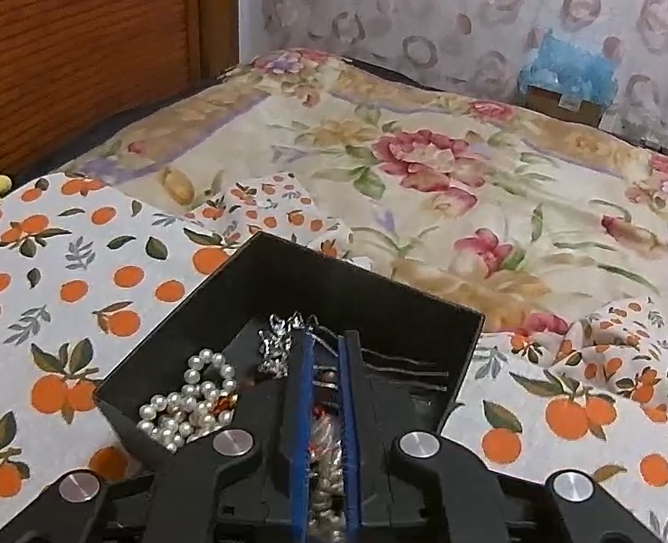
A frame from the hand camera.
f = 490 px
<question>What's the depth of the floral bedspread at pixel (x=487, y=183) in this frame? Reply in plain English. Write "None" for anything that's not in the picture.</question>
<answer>The floral bedspread at pixel (x=487, y=183) has a depth from the camera of 0.98m.</answer>
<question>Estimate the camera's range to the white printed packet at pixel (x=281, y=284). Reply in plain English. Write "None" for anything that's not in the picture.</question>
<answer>None</answer>
